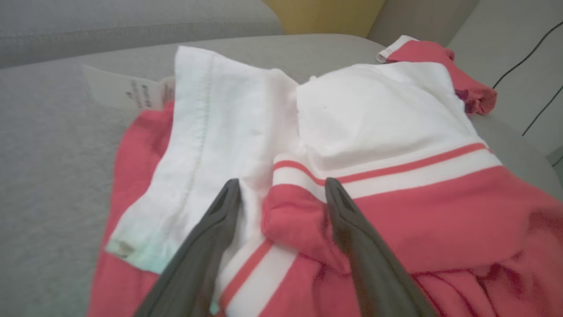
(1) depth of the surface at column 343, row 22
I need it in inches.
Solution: 23.9 inches
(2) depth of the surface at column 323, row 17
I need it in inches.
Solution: 21.3 inches
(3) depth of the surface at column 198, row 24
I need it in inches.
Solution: 15.0 inches
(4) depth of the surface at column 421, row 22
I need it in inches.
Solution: 23.5 inches
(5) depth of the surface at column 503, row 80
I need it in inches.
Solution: 27.4 inches
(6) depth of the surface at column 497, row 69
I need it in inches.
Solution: 27.4 inches
